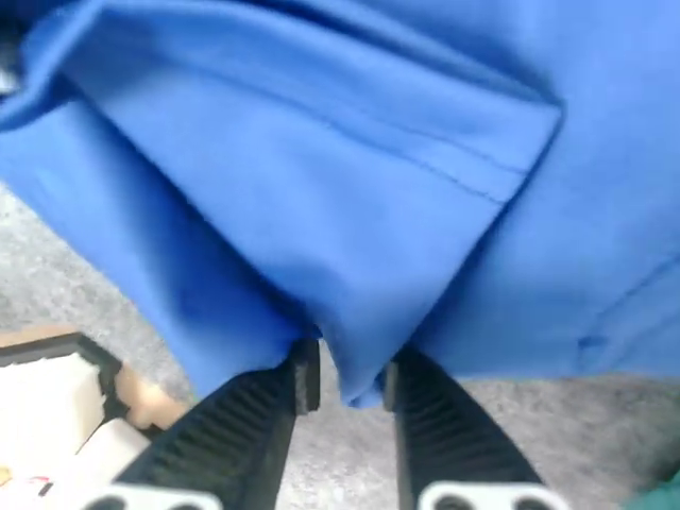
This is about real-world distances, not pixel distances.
- So how far is pixel (295, 162) from pixel (643, 322)? Tell me briefly.
- approx 8.9 centimeters
- Find the depth of pixel (81, 55). Tell me briefly.
- 10.6 centimeters.
- I need the actual distance from pixel (419, 163) to pixel (493, 307), not the on-screen one. Tell me briefly.
- roughly 4.2 centimeters
- Pixel (562, 249) is how far from pixel (81, 55)? Answer in a sentence.
- That's roughly 11.6 centimeters.
- 4.6 centimeters — is pixel (643, 322) closer than that to the camera? Return a boolean.
- false
